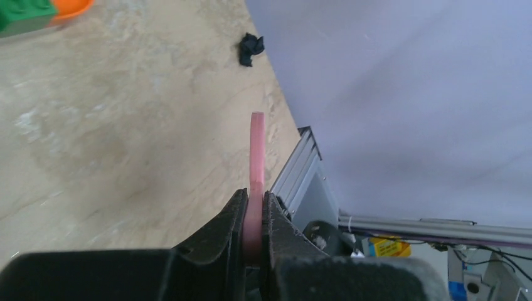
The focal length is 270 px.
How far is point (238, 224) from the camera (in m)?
0.097
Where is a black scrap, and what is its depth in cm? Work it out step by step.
Position in the image: (251, 43)
Edge pixels: (251, 34), (251, 66)
Span in pixels = 66 - 34 = 32 px
Actual span ≈ 5.4 cm
Depth = focal length · actual span / span in pixels = 270 · 5.4 / 32 = 45.6 cm
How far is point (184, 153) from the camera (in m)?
0.348
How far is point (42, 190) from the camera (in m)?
0.226
